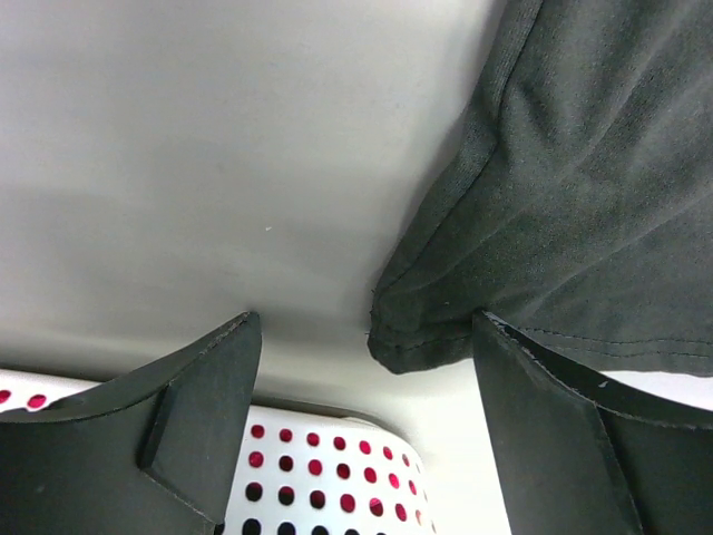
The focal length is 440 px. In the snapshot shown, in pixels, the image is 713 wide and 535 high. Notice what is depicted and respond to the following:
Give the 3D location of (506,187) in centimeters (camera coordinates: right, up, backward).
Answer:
(3.4, 1.9, -10.1)

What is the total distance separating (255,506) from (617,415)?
4.90 inches

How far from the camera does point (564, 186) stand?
0.367 ft

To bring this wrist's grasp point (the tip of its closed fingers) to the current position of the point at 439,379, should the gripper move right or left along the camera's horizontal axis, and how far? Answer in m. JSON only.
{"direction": "right", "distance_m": 0.031}

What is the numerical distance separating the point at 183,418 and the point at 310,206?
59 millimetres

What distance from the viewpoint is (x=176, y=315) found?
0.148 m

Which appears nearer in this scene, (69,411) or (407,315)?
(69,411)

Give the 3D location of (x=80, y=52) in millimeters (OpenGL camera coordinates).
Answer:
(-58, 44, -88)

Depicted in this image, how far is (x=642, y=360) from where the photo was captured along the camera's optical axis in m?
0.167

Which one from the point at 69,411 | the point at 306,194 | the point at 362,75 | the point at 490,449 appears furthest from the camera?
the point at 490,449

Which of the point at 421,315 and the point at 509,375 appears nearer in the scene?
the point at 509,375

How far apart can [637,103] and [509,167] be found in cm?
3.1

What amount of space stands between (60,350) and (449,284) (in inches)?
5.74

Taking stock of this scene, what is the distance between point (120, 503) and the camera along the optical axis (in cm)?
6.9

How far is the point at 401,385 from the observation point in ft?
0.593

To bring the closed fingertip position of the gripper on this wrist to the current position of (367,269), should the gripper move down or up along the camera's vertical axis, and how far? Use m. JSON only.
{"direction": "up", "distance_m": 0.019}

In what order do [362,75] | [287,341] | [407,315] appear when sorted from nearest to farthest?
[362,75] < [407,315] < [287,341]

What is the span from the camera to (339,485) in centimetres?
16.1

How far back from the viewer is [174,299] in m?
0.142

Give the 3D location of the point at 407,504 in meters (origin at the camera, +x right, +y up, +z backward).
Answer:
(0.018, -0.093, -0.170)

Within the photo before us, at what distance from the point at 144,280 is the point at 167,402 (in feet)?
0.217

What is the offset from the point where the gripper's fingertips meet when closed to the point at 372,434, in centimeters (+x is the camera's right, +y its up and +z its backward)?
(0.4, -5.2, -3.6)

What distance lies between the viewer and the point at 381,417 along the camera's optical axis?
20.1 cm

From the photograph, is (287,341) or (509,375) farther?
(287,341)

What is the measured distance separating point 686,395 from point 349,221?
0.175 m

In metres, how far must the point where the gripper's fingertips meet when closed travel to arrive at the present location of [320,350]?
0.024

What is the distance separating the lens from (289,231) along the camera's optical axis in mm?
122
